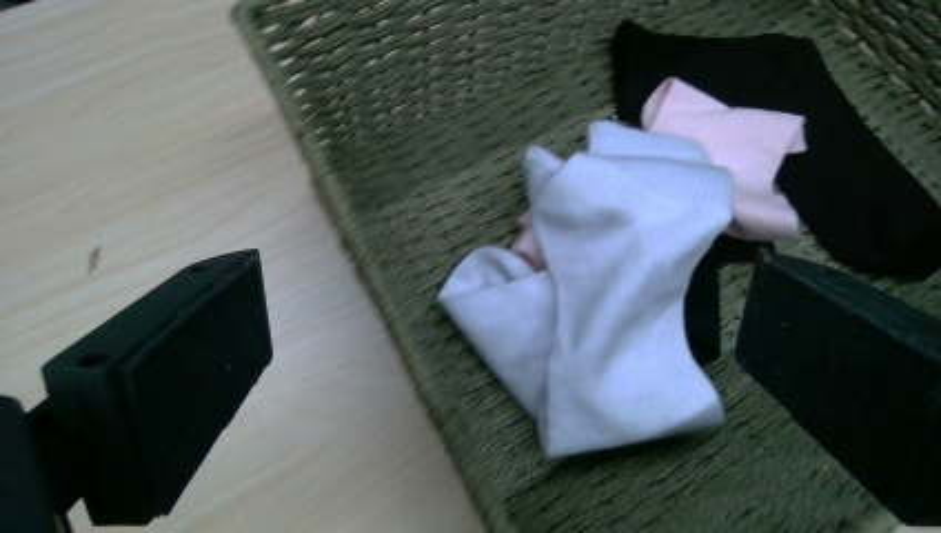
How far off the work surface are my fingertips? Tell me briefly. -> The drop is 15.2 cm.
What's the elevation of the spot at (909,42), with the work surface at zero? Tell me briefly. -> It's 3.1 cm up.
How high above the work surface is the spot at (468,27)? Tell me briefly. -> Its height is 6.7 cm.
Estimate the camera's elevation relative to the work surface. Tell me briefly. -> The camera is at 25.9 cm.
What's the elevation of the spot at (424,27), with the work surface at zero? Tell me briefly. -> Its height is 7.8 cm.
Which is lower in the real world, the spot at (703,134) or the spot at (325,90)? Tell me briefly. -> It's the spot at (703,134).
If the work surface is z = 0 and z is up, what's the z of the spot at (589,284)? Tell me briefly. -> It's 4.5 cm up.
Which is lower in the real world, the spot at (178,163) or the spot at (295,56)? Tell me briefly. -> It's the spot at (178,163).
